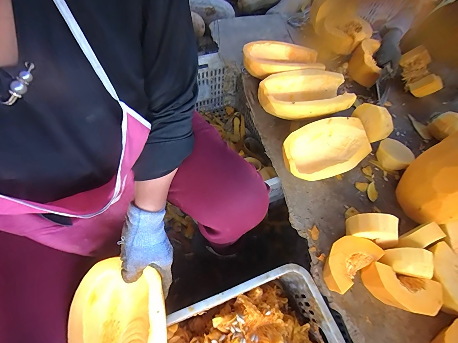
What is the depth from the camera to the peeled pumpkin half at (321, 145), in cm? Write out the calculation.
Opposite edges: (284, 162), (366, 135)
True size parallel to the image plane: about 22.2 cm
Apparent size = sqrt((366 - 284)^2 + (162 - 135)^2) = 86 px
Focal length: about 240 px
Distance from the camera = focal length * true size / apparent size = 240 * 22.2 / 86 = 62.0 cm
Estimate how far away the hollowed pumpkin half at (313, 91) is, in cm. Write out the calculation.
Opposite edges: (262, 107), (356, 95)
True size parallel to the image plane: about 26.7 cm
Apparent size = sqrt((356 - 262)^2 + (107 - 95)^2) = 95 px
Distance from the camera = focal length * true size / apparent size = 240 * 26.7 / 95 = 67.5 cm
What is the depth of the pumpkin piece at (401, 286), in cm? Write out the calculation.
Opposite edges: (361, 276), (443, 303)
True size parallel to the image plane: about 16.6 cm
Apparent size = sqrt((443 - 361)^2 + (303 - 276)^2) = 86 px
Distance from the camera = focal length * true size / apparent size = 240 * 16.6 / 86 = 46.3 cm
